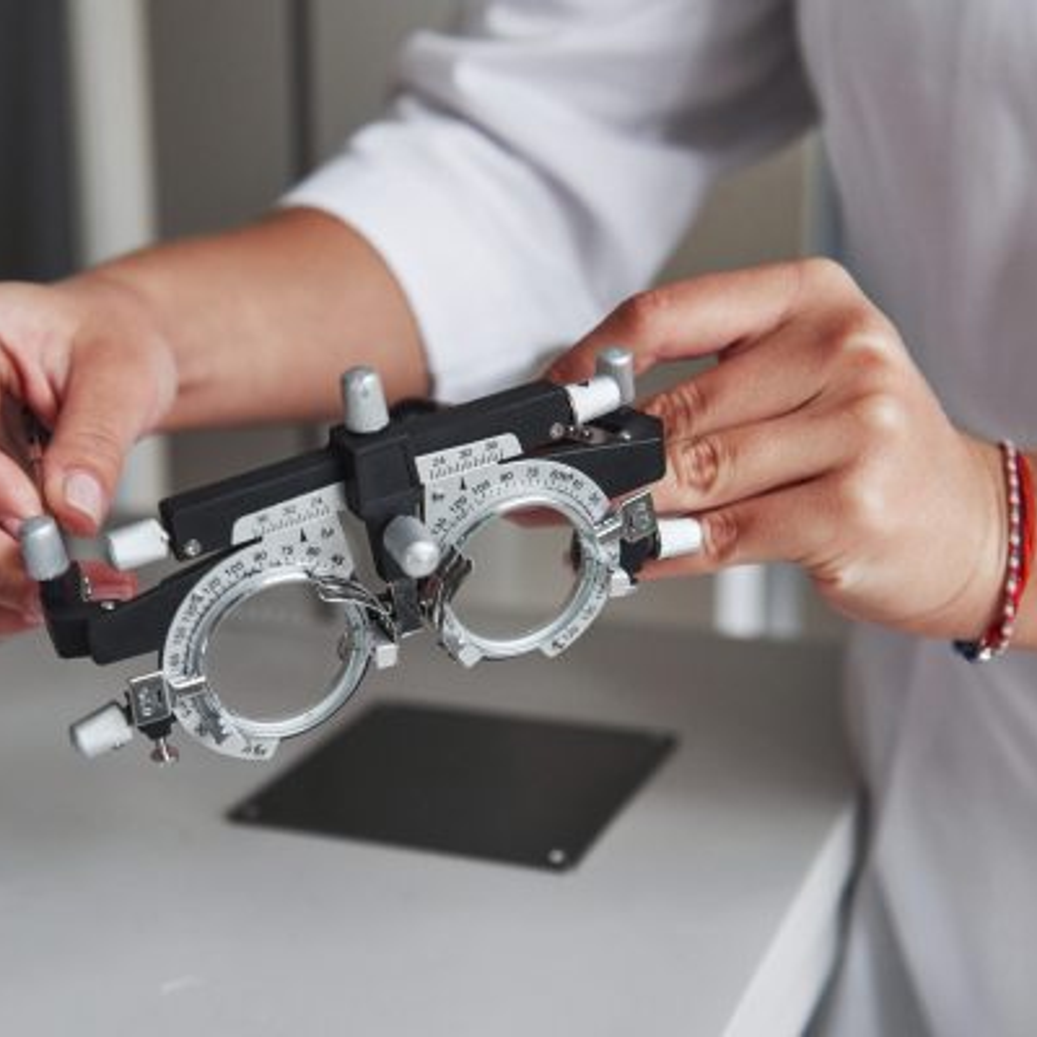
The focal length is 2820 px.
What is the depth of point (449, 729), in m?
1.004
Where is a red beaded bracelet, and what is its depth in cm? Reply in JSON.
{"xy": [1009, 558], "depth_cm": 71.5}
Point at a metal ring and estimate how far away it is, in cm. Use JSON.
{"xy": [330, 693], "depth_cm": 66.7}
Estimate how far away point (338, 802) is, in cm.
92.3
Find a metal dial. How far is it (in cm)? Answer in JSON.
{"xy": [239, 584], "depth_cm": 64.5}
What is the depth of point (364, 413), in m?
0.649
